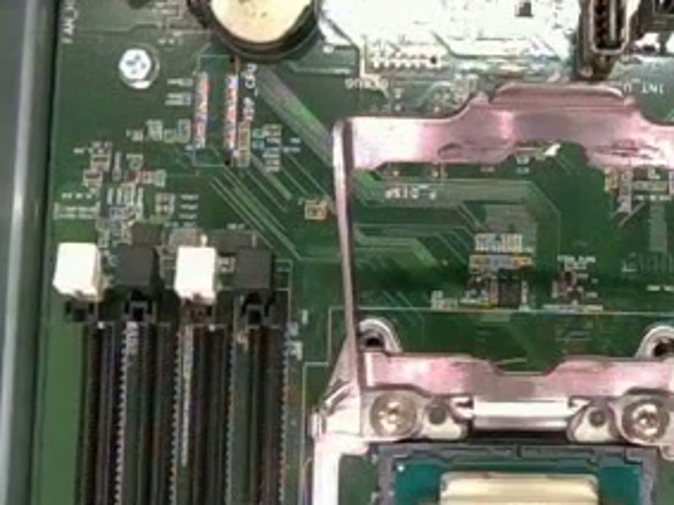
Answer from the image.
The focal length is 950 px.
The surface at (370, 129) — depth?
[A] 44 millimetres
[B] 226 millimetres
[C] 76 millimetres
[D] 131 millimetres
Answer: D
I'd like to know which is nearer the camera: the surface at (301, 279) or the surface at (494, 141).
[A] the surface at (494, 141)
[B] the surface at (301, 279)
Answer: A
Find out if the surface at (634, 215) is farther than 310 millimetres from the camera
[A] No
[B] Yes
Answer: A
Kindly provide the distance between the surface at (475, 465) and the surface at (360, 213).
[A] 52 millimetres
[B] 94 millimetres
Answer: A
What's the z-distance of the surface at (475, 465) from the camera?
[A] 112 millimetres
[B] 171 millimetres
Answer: B
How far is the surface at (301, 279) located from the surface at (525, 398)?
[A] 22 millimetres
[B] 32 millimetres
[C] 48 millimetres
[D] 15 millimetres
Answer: C
